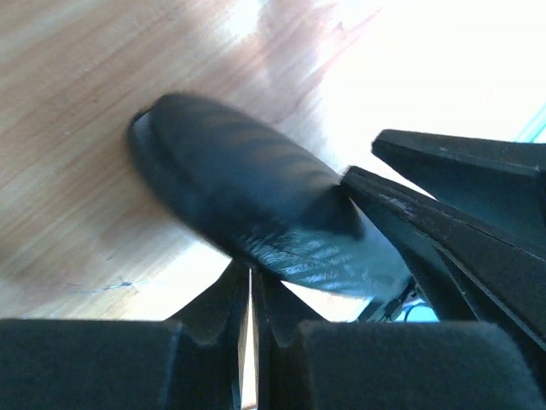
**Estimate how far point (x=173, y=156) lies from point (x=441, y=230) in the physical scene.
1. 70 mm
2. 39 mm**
1. 70 mm

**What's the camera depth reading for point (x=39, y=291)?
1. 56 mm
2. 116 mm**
2. 116 mm

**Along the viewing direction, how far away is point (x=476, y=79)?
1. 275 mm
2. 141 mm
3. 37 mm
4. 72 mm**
1. 275 mm

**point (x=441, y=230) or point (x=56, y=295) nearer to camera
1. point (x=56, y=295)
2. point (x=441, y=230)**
2. point (x=441, y=230)

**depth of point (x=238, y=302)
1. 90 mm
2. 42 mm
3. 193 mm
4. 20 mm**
1. 90 mm

